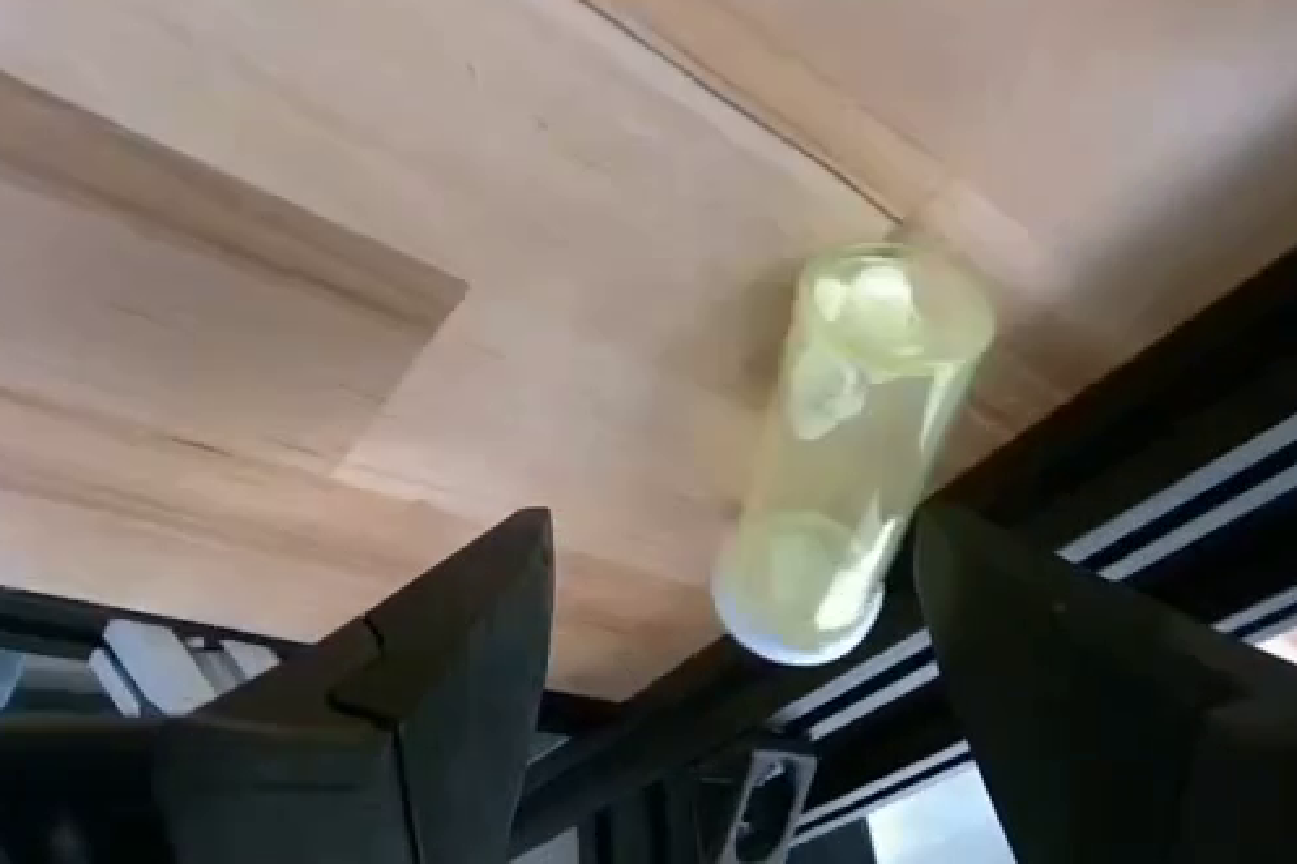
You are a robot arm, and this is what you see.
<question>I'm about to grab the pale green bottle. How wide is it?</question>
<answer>Approximately 2.4 cm</answer>
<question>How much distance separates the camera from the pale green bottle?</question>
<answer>Approximately 11.3 cm</answer>
